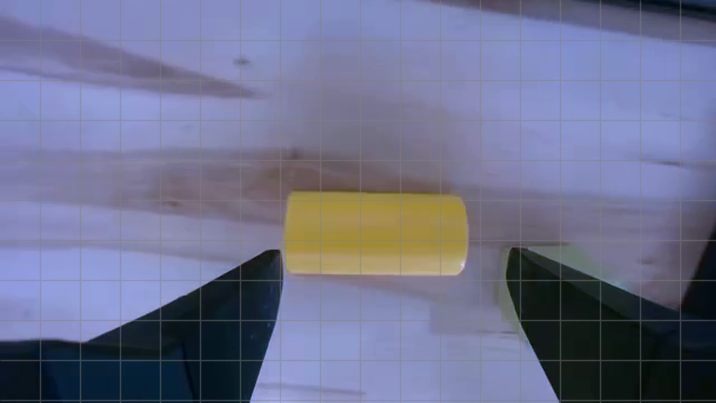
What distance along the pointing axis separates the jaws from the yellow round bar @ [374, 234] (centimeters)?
1.2 centimeters
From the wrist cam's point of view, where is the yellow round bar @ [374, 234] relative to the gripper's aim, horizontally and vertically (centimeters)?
0.6 centimeters to the left; 0.5 centimeters up
